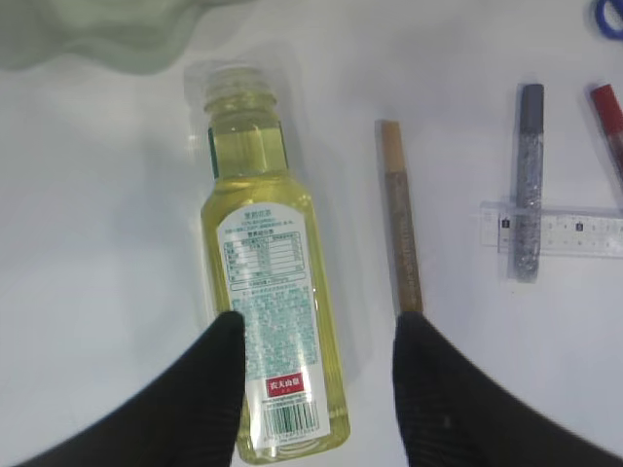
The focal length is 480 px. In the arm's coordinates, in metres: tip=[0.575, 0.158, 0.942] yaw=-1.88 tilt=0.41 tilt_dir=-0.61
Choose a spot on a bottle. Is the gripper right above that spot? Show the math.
Bottle: pixel (266, 282)
Going straight down, the gripper lands at: (287, 288)
Offset right in the picture: about -0.010 m
Offset up in the picture: about 0.003 m
Picture right, in the arm's axes = (cos(yaw), sin(yaw)) = (cos(-1.88), sin(-1.88)) = (-0.304, -0.953)
Picture up, in the arm's axes = (-sin(yaw), cos(yaw)) = (0.953, -0.304)
Move = offset right * picture right + offset up * picture up = -0.010 * (-0.304, -0.953) + 0.003 * (0.953, -0.304) = (0.006, 0.009) m
Target = tip + move = (0.575, 0.158) + (0.006, 0.009) = (0.581, 0.167) m
Distance to move = sqrt(0.006^2 + 0.009^2) = 0.011 m
Lined up (within 0.02 m)? 0.011 < 0.02, so yes
